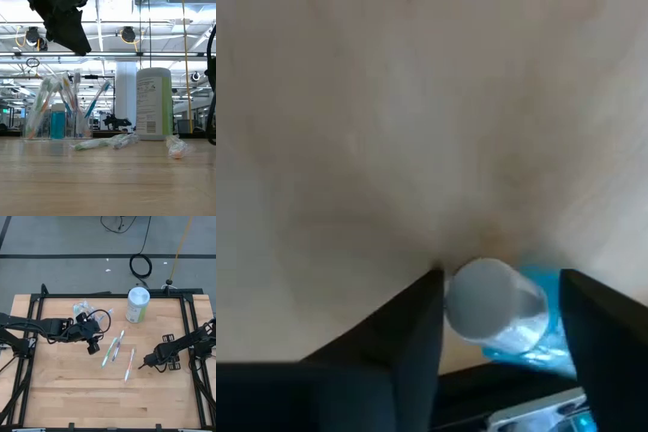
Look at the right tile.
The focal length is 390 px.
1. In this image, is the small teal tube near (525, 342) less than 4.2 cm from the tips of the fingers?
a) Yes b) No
a
